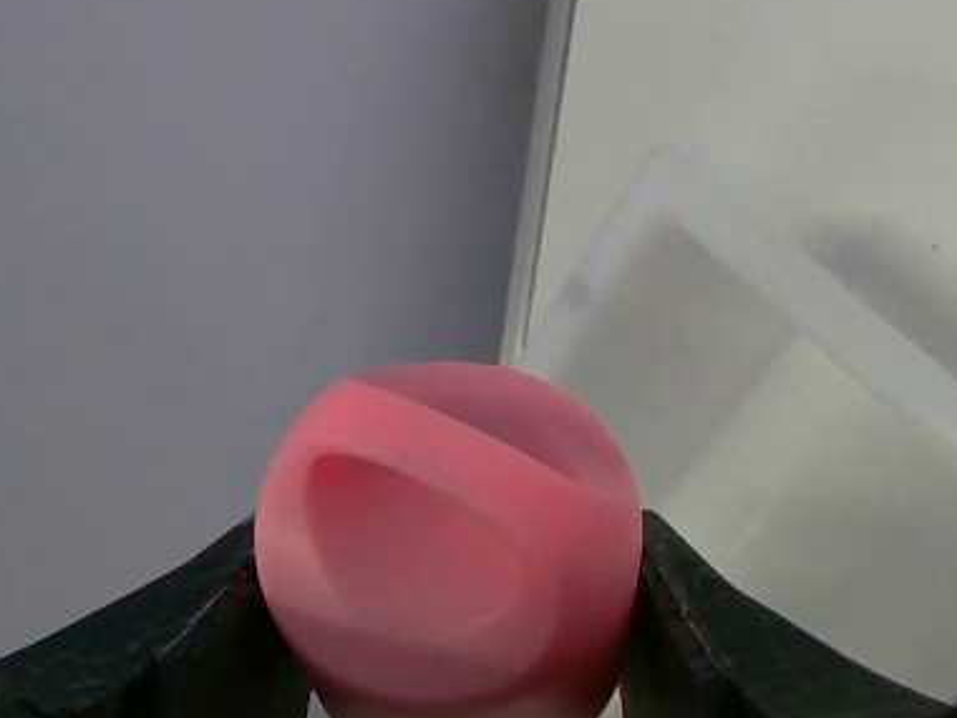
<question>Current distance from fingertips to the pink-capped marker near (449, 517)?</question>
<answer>About 4.4cm.</answer>
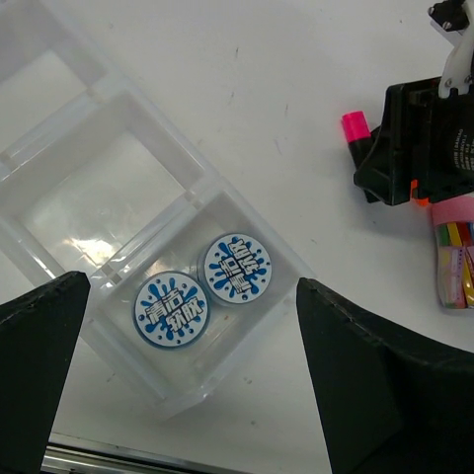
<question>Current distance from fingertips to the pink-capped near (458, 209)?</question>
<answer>About 38.5cm.</answer>
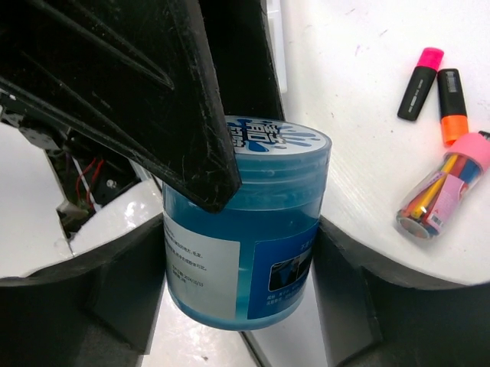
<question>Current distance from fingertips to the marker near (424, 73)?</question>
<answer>About 35.8cm.</answer>
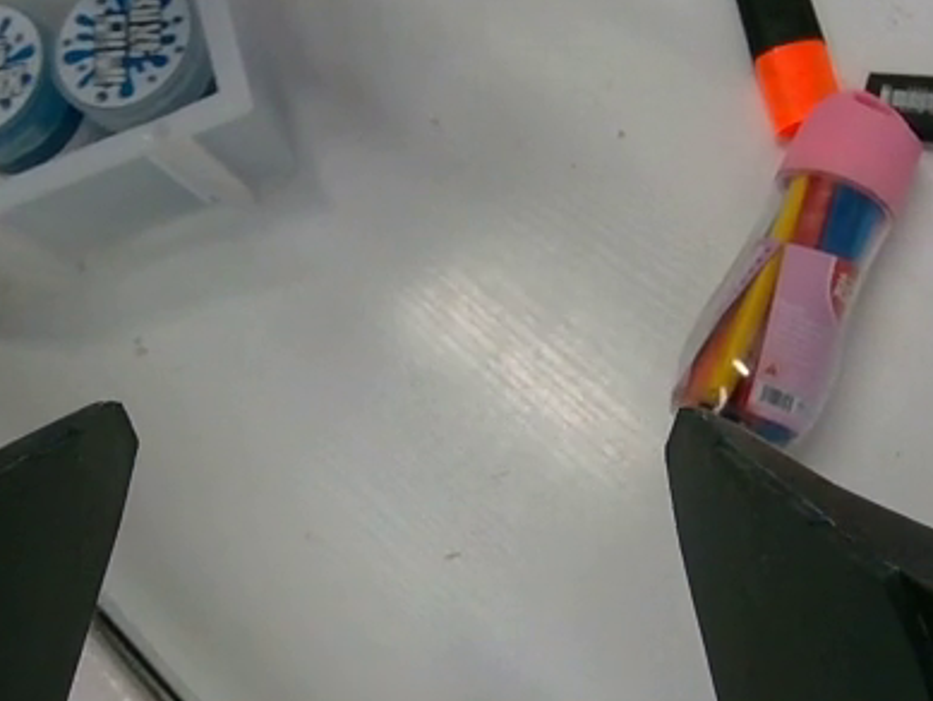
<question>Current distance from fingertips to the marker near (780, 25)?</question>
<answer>About 28.5cm.</answer>
